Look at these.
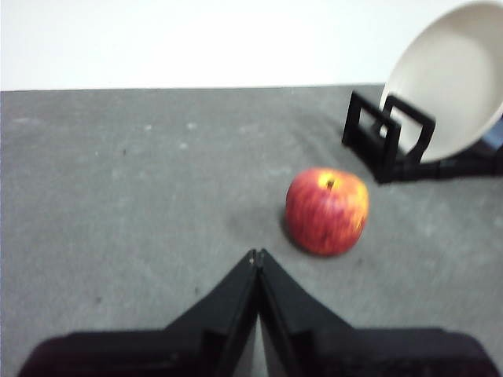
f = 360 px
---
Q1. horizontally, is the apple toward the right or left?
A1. right

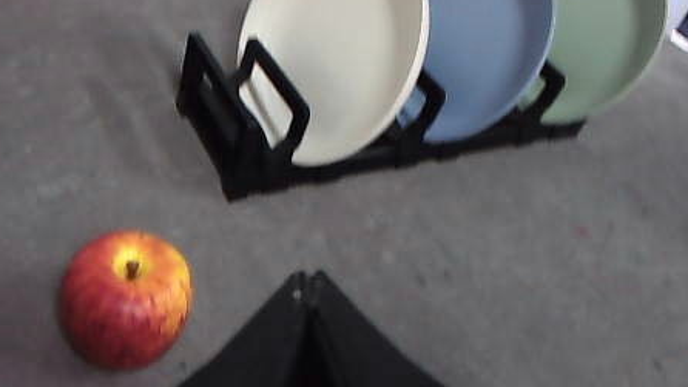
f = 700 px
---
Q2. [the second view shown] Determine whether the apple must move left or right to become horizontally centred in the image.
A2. right

